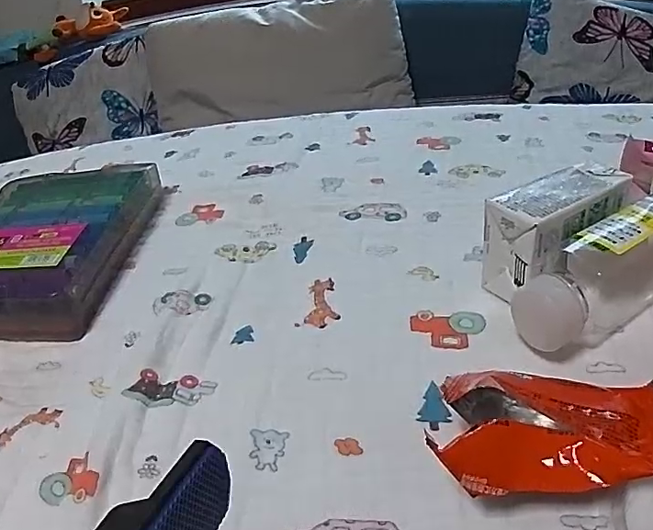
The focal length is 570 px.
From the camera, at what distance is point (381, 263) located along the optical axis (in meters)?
0.396

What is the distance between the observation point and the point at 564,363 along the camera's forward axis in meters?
0.291

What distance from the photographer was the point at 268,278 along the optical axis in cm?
40.3

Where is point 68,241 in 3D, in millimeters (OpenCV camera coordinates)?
(-202, -19, 407)

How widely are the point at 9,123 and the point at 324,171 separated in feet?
4.226

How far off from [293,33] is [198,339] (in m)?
0.987

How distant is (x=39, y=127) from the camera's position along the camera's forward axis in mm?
1332

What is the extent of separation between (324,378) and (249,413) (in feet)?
0.153

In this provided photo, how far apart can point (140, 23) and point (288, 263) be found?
1251mm

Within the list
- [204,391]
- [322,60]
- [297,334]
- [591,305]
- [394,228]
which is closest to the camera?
[591,305]

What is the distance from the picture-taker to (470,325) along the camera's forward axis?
329mm

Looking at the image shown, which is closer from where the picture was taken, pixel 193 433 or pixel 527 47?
pixel 193 433

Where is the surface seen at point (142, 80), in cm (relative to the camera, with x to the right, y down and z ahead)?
(-45.4, -43.3, 125.9)

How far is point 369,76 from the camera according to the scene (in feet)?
3.971

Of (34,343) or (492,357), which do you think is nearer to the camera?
(492,357)

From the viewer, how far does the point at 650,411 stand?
0.223m

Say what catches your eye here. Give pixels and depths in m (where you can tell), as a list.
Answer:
- orange snack wrapper [556, 434]: 0.211 m
- carton [546, 222]: 0.298 m
- clear bottle [602, 287]
- cartoon-print tablecloth [363, 305]: 0.362 m

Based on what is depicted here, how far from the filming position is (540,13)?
1166mm
